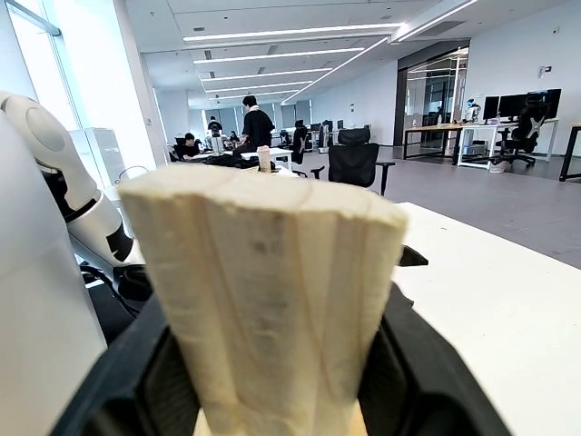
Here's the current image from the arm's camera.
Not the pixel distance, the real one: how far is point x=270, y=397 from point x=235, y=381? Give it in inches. 0.4 in
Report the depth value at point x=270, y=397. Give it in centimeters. 6.8 cm
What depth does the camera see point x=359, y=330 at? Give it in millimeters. 61 mm
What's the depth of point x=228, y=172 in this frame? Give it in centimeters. 6.3 cm
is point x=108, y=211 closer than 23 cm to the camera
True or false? False
